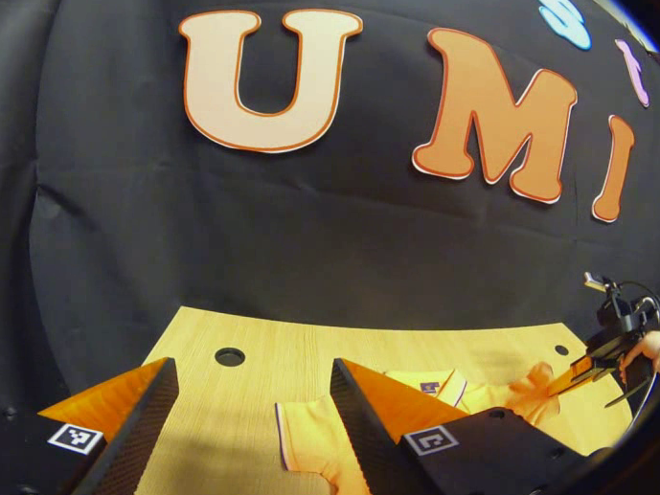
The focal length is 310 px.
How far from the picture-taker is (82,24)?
0.263 metres

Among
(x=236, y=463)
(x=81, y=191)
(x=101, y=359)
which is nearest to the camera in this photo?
(x=236, y=463)

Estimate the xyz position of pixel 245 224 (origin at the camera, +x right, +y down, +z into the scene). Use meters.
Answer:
(-0.146, -0.046, 0.519)

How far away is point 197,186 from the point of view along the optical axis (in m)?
0.483

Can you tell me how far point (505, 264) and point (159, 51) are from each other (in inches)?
30.34

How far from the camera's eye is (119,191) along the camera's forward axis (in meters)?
0.431

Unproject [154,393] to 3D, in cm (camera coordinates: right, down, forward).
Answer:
(-6.8, 7.1, 9.9)

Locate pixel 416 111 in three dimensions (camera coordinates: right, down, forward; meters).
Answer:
(0.150, -0.238, 0.434)

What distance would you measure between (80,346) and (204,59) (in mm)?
714

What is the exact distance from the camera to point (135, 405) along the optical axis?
0.278 feet

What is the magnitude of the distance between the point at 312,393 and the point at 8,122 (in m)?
0.736

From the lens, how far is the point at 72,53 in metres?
0.281

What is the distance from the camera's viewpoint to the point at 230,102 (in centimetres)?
43.0

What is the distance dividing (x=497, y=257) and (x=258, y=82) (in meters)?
0.544

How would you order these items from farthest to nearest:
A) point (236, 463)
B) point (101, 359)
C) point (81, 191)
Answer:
point (101, 359)
point (81, 191)
point (236, 463)

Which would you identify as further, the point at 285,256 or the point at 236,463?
the point at 285,256

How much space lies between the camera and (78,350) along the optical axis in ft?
1.553

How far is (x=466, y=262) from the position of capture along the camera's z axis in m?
0.531

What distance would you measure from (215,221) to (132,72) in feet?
1.157

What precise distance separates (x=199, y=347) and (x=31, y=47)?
2.404ft

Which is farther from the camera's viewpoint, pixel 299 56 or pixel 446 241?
pixel 446 241

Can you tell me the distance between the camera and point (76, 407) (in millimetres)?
70

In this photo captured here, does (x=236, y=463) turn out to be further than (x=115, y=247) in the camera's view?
No
